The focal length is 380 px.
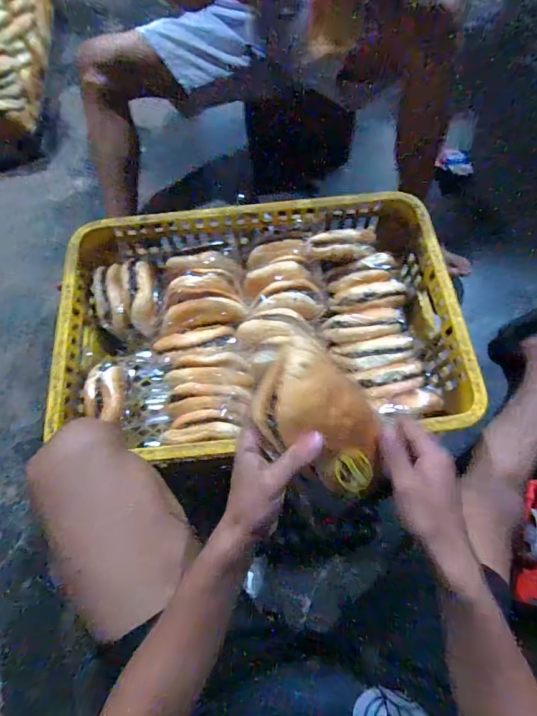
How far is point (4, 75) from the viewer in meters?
1.046

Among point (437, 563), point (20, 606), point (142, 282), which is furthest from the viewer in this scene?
point (142, 282)

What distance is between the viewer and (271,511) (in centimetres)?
30.0

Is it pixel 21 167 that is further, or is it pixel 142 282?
pixel 21 167

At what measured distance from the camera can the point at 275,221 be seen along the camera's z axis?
723 millimetres

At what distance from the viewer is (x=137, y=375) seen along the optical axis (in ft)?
2.371

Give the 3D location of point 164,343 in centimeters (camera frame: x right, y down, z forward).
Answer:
(-18.8, -2.5, 69.1)

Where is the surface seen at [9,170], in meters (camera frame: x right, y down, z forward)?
(-0.763, -0.554, 1.121)

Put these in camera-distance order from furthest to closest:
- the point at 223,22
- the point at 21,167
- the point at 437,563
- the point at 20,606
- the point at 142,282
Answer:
the point at 21,167 > the point at 223,22 > the point at 142,282 > the point at 20,606 > the point at 437,563

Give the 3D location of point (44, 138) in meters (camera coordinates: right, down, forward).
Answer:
(-0.679, -0.666, 1.152)

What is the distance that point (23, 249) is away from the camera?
1190mm

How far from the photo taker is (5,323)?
3.721 feet

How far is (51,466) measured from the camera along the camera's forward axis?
0.399 metres

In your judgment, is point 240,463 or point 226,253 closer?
point 240,463

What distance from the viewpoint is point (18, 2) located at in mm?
1151

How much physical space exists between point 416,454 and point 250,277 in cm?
49.3

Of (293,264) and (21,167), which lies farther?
(21,167)

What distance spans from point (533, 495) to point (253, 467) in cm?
61.1

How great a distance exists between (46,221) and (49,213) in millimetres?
27

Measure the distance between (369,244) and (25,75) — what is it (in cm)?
116.1

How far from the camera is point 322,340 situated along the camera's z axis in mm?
702

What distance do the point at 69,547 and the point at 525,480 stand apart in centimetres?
70.1

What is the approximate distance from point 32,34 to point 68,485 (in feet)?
4.874
